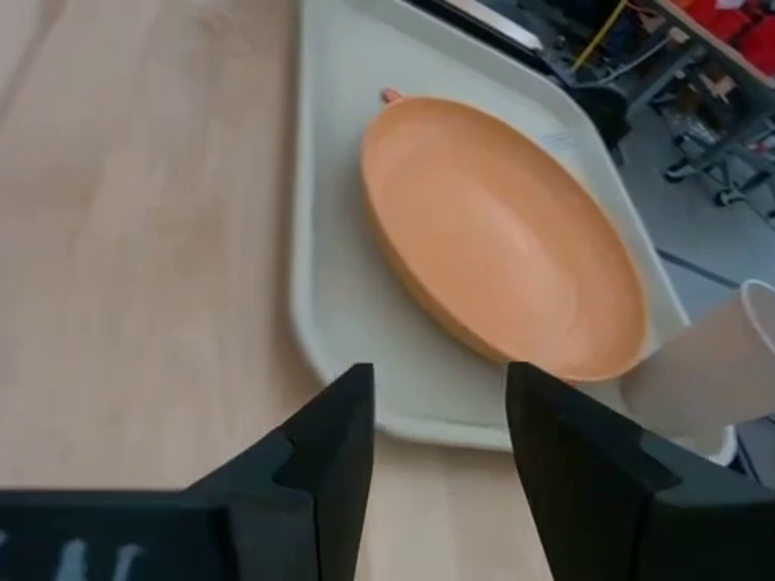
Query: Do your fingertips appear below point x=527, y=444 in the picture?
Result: no
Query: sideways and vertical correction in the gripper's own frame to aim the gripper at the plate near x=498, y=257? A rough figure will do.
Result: 7 cm right; 5 cm down
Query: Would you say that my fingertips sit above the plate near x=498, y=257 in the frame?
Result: no
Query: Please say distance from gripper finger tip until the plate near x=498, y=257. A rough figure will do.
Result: 27 cm
